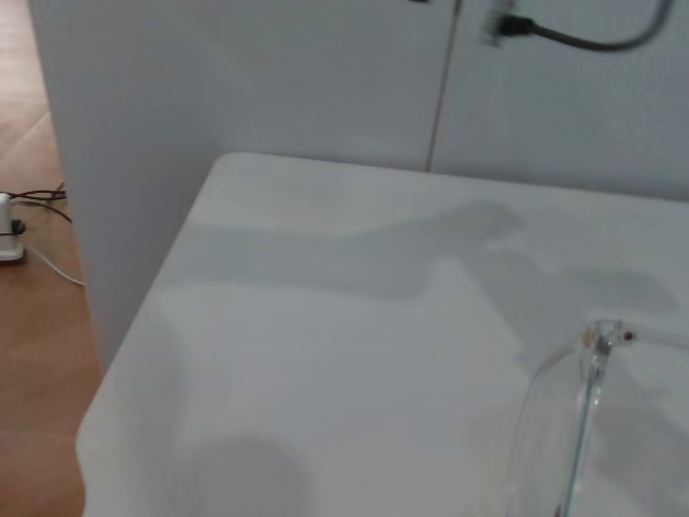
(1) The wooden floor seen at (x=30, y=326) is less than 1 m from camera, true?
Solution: nope
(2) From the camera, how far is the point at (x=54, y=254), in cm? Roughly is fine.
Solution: approx. 165 cm
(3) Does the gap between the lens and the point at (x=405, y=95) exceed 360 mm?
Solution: yep
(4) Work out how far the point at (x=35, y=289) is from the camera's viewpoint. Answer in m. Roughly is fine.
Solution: approx. 1.55 m
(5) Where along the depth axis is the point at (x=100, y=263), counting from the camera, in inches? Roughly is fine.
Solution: approx. 31 in
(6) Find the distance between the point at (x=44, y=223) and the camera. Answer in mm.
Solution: approx. 1744 mm
